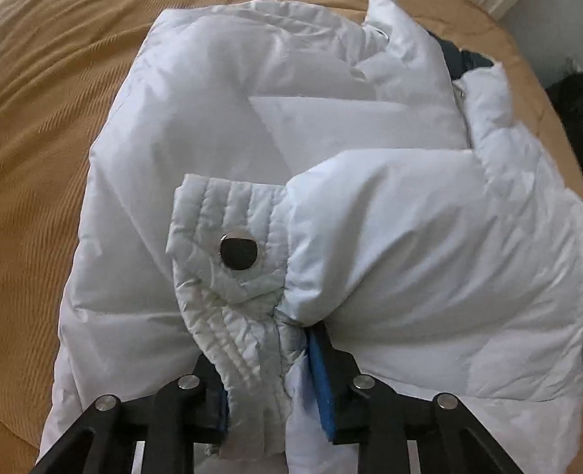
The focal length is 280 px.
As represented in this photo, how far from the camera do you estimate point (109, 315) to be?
9.6 cm

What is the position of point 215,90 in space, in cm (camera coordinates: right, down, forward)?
(-4.0, -8.0, 13.3)

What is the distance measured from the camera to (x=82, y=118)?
139 millimetres

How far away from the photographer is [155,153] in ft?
0.376

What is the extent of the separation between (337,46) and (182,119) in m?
0.174

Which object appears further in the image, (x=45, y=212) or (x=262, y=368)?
(x=45, y=212)

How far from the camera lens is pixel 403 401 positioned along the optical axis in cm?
6.7

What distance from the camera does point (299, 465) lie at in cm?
8.0

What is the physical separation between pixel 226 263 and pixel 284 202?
0.030m

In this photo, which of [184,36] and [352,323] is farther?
[184,36]

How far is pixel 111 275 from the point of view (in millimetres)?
100

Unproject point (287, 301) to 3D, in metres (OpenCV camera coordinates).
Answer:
(-0.001, 0.022, 0.096)

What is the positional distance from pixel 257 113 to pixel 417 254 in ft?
0.351

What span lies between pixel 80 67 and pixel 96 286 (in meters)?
0.192

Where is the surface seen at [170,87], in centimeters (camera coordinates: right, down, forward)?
(-6.5, -8.4, 12.8)

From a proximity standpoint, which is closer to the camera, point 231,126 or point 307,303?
point 307,303

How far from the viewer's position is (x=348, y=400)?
0.228 feet

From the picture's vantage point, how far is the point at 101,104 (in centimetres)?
14.6

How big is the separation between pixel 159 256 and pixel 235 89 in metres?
0.099

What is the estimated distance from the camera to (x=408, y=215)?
0.335ft

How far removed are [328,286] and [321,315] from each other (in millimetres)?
12
